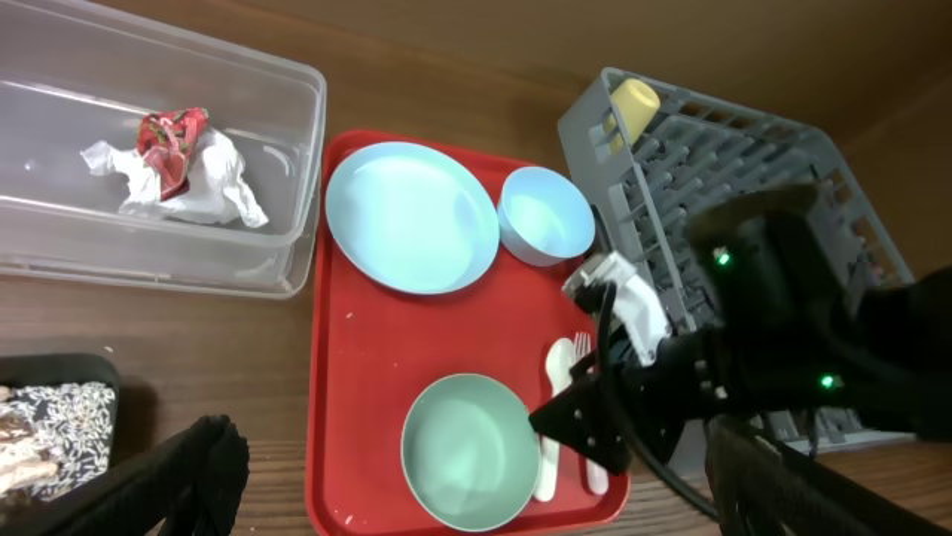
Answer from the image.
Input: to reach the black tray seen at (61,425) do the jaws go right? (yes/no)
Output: no
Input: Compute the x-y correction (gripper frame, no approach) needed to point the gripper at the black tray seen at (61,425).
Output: left by 11.0 inches, then down by 6.5 inches
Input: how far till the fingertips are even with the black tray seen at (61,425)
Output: about 6.8 inches
